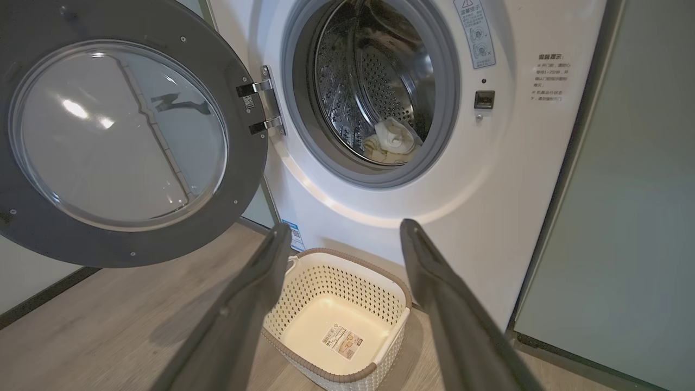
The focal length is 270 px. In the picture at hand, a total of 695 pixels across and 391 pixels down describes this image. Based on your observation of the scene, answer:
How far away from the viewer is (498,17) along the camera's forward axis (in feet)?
0.86

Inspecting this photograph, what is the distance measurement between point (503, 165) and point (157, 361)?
2.732ft

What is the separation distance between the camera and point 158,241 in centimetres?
48.0

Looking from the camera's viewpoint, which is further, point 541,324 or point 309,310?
point 309,310

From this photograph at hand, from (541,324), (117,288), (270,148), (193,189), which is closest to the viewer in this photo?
(541,324)

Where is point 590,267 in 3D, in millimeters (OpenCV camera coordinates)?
(318, 93, 328)

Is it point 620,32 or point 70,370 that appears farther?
point 70,370

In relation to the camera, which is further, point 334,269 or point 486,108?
point 334,269

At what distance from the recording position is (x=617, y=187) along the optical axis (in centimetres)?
26.9

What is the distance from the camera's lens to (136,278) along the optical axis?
0.88m

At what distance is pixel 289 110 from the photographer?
52.4 centimetres

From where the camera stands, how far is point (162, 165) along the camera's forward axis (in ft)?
1.49

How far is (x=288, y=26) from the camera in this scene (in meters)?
0.42

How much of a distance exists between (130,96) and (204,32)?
15.1 cm

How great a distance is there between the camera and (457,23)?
0.955 feet

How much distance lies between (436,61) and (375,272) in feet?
1.32

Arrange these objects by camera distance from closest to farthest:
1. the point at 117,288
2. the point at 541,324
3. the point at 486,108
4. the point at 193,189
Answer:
the point at 486,108 → the point at 541,324 → the point at 193,189 → the point at 117,288

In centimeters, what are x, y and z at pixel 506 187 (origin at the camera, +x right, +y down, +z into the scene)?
(21.0, -1.1, 33.9)

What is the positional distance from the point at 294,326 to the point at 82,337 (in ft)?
2.06

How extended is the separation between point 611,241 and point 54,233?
2.467 feet

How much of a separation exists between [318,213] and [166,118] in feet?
1.14

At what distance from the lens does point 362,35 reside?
67.4cm

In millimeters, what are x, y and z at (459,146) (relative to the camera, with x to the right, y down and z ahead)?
(160, -68, 366)
